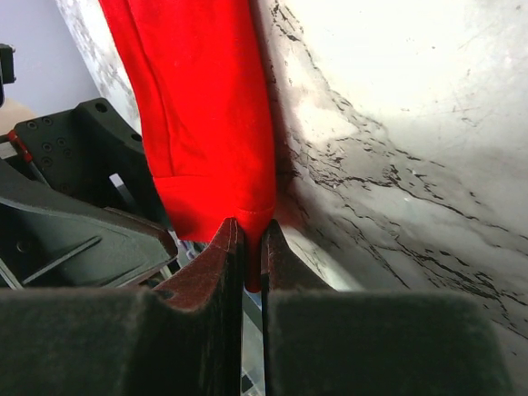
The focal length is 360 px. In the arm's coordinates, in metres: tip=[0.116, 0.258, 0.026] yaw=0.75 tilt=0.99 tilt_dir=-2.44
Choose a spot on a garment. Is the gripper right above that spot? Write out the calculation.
Garment: pixel (177, 14)
Where the gripper would land: (285, 211)
Offset right in the picture ≈ -0.037 m
Offset up in the picture ≈ 0.076 m
Picture right, in the arm's axes = (cos(yaw), sin(yaw)) = (cos(0.75), sin(0.75)) = (0.732, 0.682)
Picture up, in the arm's axes = (-sin(yaw), cos(yaw)) = (-0.682, 0.732)
Move = offset right × picture right + offset up × picture up = -0.037 × (0.732, 0.682) + 0.076 × (-0.682, 0.732) = (-0.079, 0.030) m
New position = tip + move = (0.116, 0.258) + (-0.079, 0.030) = (0.037, 0.288) m
Length of the move = √((-0.079)² + 0.030²) = 0.085 m
Lined up (within 0.02 m)? 0.085 ≥ 0.02, so no
